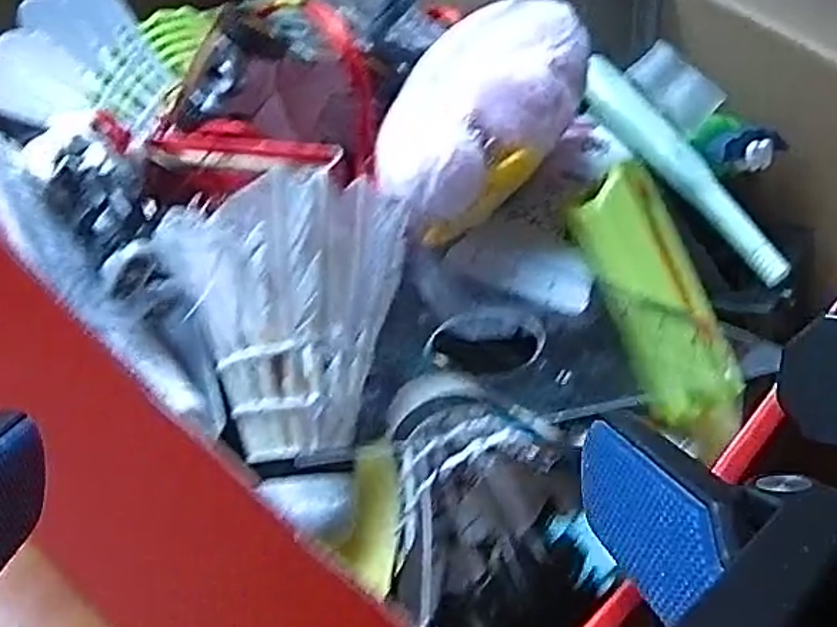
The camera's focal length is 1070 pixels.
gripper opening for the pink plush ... 39 millimeters
